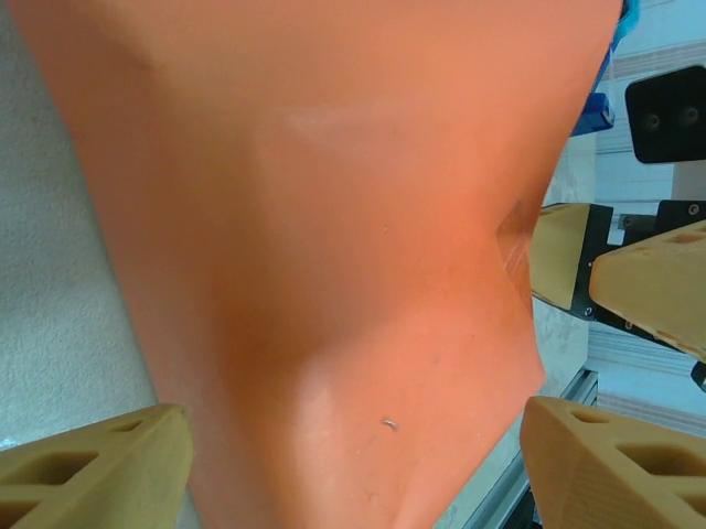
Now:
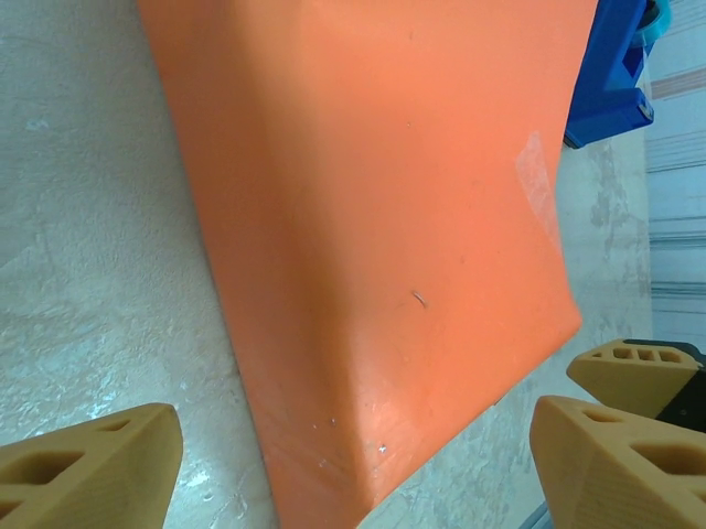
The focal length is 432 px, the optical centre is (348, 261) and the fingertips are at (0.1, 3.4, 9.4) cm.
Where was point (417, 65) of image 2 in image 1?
[397, 161]
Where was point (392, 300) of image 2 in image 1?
[361, 439]
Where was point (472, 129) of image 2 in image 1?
[453, 213]
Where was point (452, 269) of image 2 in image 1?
[426, 376]
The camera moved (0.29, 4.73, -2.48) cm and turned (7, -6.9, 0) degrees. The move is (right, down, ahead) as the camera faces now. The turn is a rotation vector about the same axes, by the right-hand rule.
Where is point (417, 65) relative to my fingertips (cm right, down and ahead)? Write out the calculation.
Match in image 1: (397, 161)
Lens distortion: small
With the camera's turn undone = (397, 161) rotated by (-7, 6.9, 0) degrees = (449, 214)
Disparity in y = 214 - 65 = 149 px
Pixels from centre = 214 - 261 = -47 px
Depth = (focal length · move down - pixels from centre · move ahead) / disparity = (432 · 4.73 - (-47) · (-2.48)) / 149 = (2043.36 - 116.56) / 149 = 1926.8 / 149 = 12.9 cm
Right of the camera = (x - centre x) · depth / focal length = (417 - 348) · 12.9 / 432 = 2.1 cm
Down from the camera = (y - centre y) · depth / focal length = (65 - 261) · 12.9 / 432 = -5.9 cm
Offset = (right, down, depth) - fingertips = (2.1, -5.9, 12.9) - (0.1, 3.4, 9.4) = (2.0, -9.3, 3.5) cm
Between the fingers? no
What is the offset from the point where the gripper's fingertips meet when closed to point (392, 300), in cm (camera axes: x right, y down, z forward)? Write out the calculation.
Match in image 1: (361, 439)
Lens distortion: small
With the camera's turn undone = (361, 439) rotated by (-7, 6.9, 0) degrees = (416, 507)
Disparity in y = 507 - 300 = 207 px
Pixels from centre = 507 - 261 = 246 px
Depth = (focal length · move down - pixels from centre · move ahead) / disparity = (432 · 4.73 - 246 · (-2.48)) / 207 = (2043.36 - (-610.08)) / 207 = 2653.44 / 207 = 12.8 cm
Right of the camera = (x - centre x) · depth / focal length = (392 - 348) · 12.8 / 432 = 1.3 cm
Down from the camera = (y - centre y) · depth / focal length = (300 - 261) · 12.8 / 432 = 1.2 cm
Offset = (right, down, depth) - fingertips = (1.3, 1.2, 12.8) - (0.1, 3.4, 9.4) = (1.2, -2.2, 3.4) cm
Between the fingers? no
